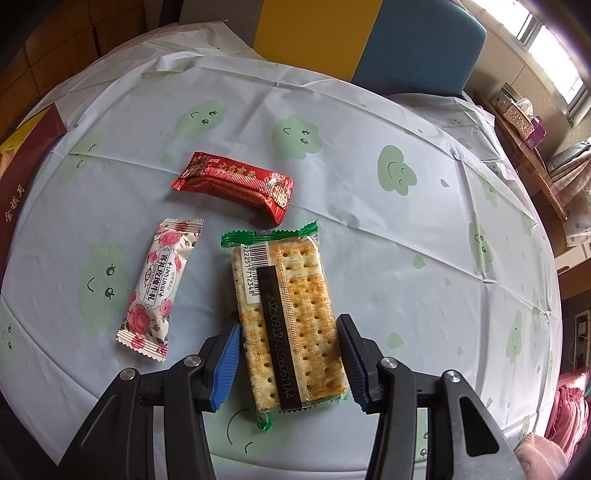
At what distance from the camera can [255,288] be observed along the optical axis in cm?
11.1

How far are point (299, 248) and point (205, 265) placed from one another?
0.06m

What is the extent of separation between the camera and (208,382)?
67mm

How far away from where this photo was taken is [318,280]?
4.53 inches

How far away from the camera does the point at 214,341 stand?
3.58 inches

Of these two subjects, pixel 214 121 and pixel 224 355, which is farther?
pixel 214 121

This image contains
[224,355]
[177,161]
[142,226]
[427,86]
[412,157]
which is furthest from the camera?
[427,86]

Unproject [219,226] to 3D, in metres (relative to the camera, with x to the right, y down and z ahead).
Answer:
(-0.044, -0.020, 0.137)

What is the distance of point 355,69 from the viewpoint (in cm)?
53.4

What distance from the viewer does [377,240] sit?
154mm

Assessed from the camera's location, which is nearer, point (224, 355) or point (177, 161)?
point (224, 355)

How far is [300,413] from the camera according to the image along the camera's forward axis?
10.4 cm

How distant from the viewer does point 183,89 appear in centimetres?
18.2

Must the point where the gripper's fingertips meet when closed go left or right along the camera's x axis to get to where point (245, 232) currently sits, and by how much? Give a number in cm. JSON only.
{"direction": "left", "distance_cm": 2.6}

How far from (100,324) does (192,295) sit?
0.07 metres

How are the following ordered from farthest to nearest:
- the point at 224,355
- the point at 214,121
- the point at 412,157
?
the point at 412,157
the point at 214,121
the point at 224,355

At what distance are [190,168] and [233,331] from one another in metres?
0.12

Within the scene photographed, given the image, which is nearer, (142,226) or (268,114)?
(142,226)

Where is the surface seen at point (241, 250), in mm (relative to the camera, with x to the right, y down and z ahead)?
(-26, -4, 118)

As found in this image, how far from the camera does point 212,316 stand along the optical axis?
0.12 m

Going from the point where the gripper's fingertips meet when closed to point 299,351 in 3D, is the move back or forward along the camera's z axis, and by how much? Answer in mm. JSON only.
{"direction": "back", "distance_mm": 29}

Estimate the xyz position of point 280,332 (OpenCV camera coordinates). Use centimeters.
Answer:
(-0.5, 3.5, 10.3)

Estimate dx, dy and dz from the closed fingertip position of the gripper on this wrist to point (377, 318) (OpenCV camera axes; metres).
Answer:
(0.054, 0.002, 0.004)

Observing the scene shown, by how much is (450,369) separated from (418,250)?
0.10 m

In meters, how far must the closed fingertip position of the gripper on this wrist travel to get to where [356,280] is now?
0.05

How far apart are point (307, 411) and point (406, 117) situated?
332mm

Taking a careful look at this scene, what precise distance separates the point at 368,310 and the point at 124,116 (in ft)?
0.96
